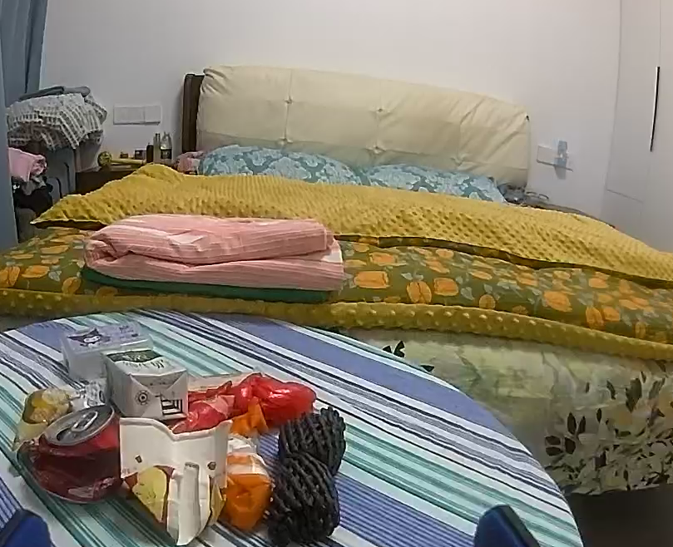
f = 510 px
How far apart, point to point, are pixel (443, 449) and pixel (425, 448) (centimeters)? about 1.7 centimeters
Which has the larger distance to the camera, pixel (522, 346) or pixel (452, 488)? pixel (522, 346)
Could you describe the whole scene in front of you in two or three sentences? I'm looking across a cloth-covered surface with a small pile of packaging, wrappers, a drink can and a dark woven or braided object on it. Behind it is a large bed with a padded cream headboard, layered covers and a folded pink fabric on top. The room has white walls, with cluttered items at the left and a pale cupboard or door at the right.
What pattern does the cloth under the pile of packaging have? It has stripes of varying widths in blue, green, white and dark tones.
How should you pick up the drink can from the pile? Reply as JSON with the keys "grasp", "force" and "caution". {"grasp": "close the jaws around the sides of the can after clearing any wrappers in the way", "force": "gentle, since thin metal can dent", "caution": "keep it upright in case there is liquid inside"}
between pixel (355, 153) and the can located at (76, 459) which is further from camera pixel (355, 153)
